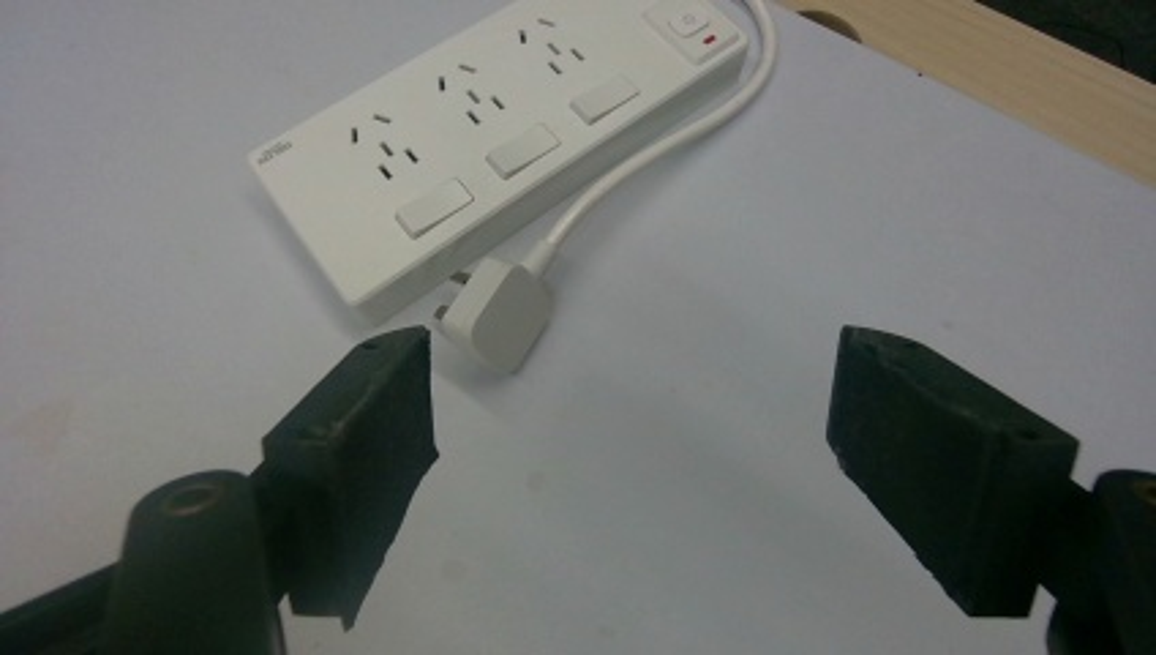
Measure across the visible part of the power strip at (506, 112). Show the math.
Physical size: about 8.8 cm
Opposite edges: (457, 37), (561, 197)
Size in pixels = sqrt((561 - 457)^2 + (197 - 37)^2) = 191 px
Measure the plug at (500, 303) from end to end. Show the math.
Physical size: about 3.6 cm
Opposite edges: (470, 352), (522, 269)
Size in pixels = sqrt((522 - 470)^2 + (352 - 269)^2) = 98 px
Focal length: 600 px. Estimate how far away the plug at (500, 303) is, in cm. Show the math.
Distance = focal length * physical size / size in pixels = 600 * 3.6 / 98 = 22.0 cm
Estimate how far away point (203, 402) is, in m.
0.232
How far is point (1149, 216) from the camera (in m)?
0.267
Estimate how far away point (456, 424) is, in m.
0.231
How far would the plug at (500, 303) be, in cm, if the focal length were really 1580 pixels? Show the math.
Distance = focal length * physical size / size in pixels = 1580 * 3.6 / 98 = 58.0 cm
